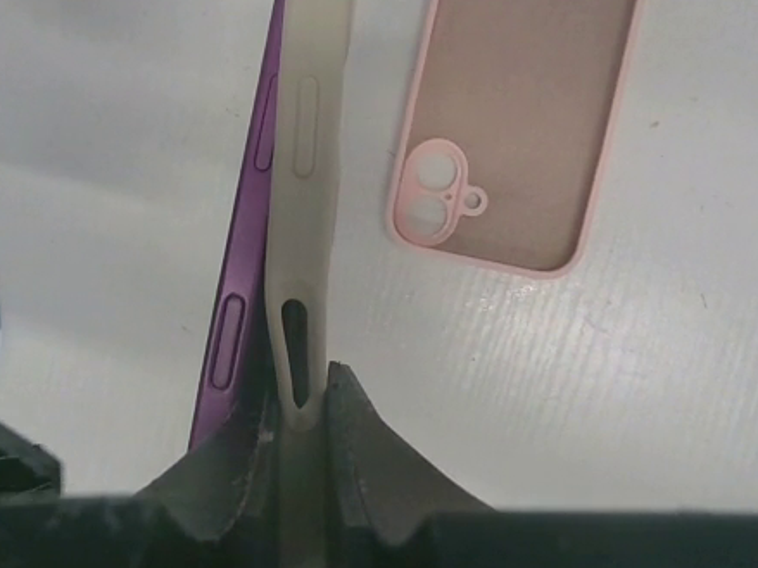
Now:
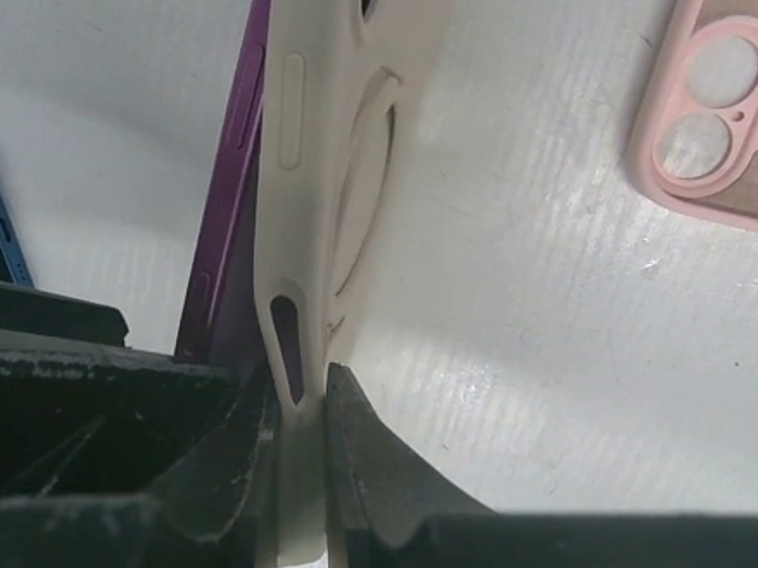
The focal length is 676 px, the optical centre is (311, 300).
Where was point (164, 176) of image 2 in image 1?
[94, 242]
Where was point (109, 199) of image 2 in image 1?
[55, 258]
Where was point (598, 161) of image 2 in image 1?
[369, 225]
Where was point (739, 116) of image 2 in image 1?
[449, 196]
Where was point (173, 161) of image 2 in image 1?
[100, 231]
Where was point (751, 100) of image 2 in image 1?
[454, 187]
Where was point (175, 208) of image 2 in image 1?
[100, 263]
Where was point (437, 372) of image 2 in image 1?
hidden
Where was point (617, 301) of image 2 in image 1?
[391, 317]
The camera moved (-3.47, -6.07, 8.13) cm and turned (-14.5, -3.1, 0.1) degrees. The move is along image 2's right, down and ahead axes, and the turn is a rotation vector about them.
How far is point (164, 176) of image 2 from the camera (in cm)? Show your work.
Match in image 1: (94, 242)
Lens distortion: small
Without the rotation = (94, 242) rotated by (14.5, 3.1, -0.1) degrees = (123, 65)
Shift in y = 65 − 176 = -111 px
Pixels from centre = 65 − 300 = -235 px
Depth = (focal length × move down − pixels from centre × move ahead) / shift = (676 × (-6.07) − (-235) × 8.13) / (-111) = (-4103.32 − (-1910.55)) / (-111) = -2192.77 / (-111) = 19.8 cm
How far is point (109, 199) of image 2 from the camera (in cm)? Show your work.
Match in image 1: (55, 258)
Lens distortion: small
Without the rotation = (55, 258) rotated by (14.5, 3.1, -0.1) degrees = (85, 83)
Shift in y = 83 − 199 = -116 px
Pixels from centre = 83 − 300 = -217 px
Depth = (focal length × move down − pixels from centre × move ahead) / shift = (676 × (-6.07) − (-217) × 8.13) / (-116) = (-4103.32 − (-1764.21)) / (-116) = -2339.11 / (-116) = 20.2 cm
